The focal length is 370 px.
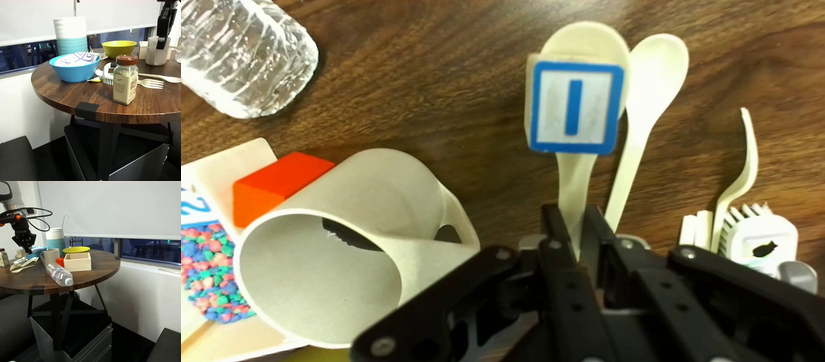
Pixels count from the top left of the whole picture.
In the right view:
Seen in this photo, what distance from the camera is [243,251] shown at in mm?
170

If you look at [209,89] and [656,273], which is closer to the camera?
[656,273]

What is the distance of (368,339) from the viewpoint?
3.38 inches

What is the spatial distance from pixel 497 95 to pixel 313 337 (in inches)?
6.75

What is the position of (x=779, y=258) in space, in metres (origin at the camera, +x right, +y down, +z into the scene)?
(0.175, 0.048, 0.235)

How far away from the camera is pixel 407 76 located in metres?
0.235

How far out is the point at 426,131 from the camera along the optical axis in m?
0.249

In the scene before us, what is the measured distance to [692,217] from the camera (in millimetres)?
259

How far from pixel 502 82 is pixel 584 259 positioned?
126 mm

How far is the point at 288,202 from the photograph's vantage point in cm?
16.8

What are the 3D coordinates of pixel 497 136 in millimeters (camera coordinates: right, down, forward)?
(-5, -31, 247)

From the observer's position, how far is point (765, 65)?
22.0cm

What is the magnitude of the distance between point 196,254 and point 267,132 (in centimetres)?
12.1

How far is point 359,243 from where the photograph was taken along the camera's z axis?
0.229 meters

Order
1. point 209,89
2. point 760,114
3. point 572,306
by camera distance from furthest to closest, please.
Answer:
point 760,114, point 209,89, point 572,306

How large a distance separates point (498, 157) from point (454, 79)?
0.059m

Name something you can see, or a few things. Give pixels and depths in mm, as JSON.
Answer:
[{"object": "mug", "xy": [384, 193], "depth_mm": 194}]

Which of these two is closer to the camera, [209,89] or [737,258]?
[209,89]
